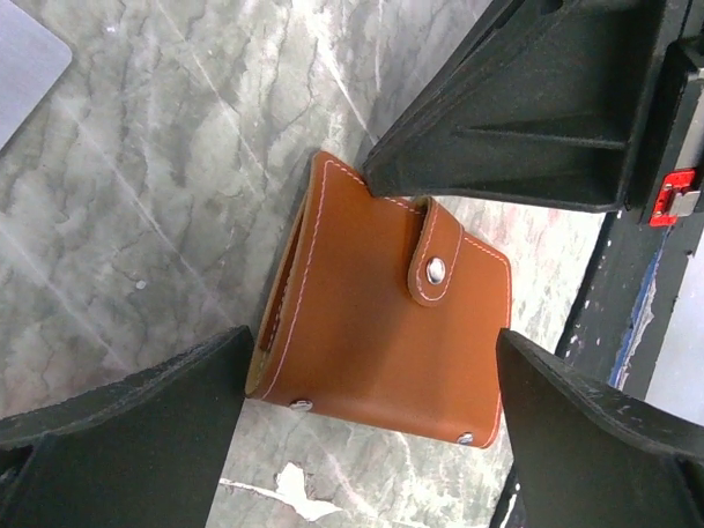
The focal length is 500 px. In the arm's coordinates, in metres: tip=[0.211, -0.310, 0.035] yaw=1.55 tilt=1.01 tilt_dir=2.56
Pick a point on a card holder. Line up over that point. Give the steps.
Card holder: at (391, 300)
Where the gripper would land: (344, 332)
Offset right in the image ≈ 0.020 m
Offset up in the image ≈ 0.008 m
Image right, in the arm's axes = (cos(yaw), sin(yaw)) = (cos(1.55), sin(1.55)) = (0.021, 1.000)
Image up, in the arm's axes = (-sin(yaw), cos(yaw)) = (-1.000, 0.021)
Move = offset right · image right + offset up · image up = 0.020 · (0.021, 1.000) + 0.008 · (-1.000, 0.021) = (-0.008, 0.020) m
New position = tip + move = (0.211, -0.310) + (-0.008, 0.020) = (0.203, -0.290) m
Distance to move = √((-0.008)² + 0.020²) = 0.022 m
Lined up before moving (within 0.02 m)? 0.022 ≥ 0.02, so no
